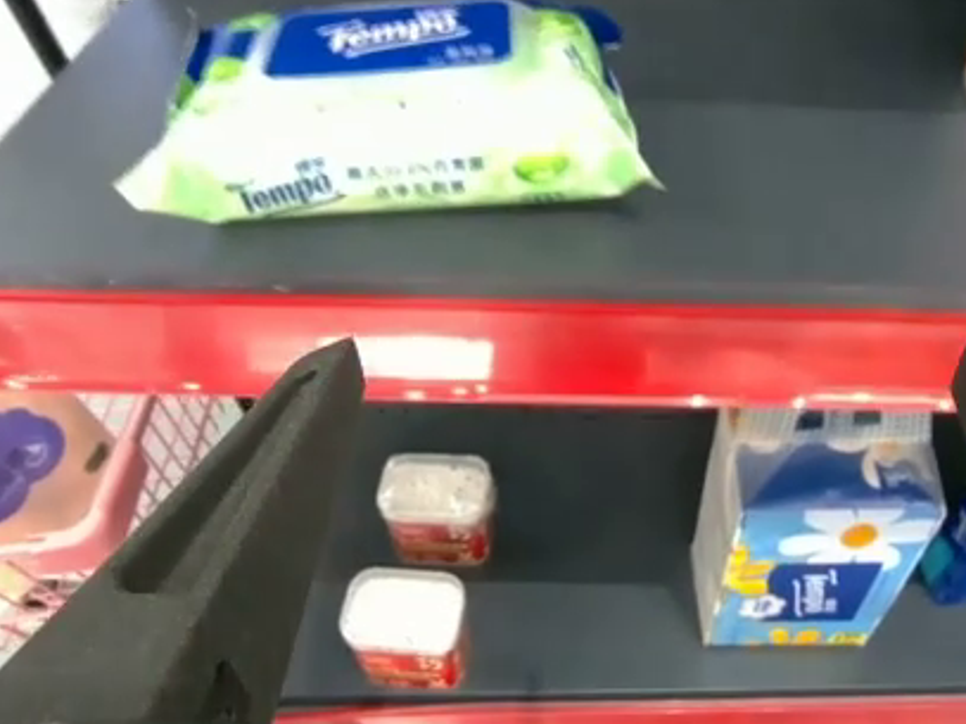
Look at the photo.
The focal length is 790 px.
Input: A laser rangefinder at the camera fires one pulse that strikes both the wipes pack and the tissue multipack. Does the reflection off the wipes pack come back later?
Output: no
Input: With col = int(2 * x / width), which index would the tissue multipack get, column 1 or column 0?
Output: column 1
Input: Which side edge of the image does the wipes pack fail to be nearer to than the tissue multipack, left or right?
Output: right
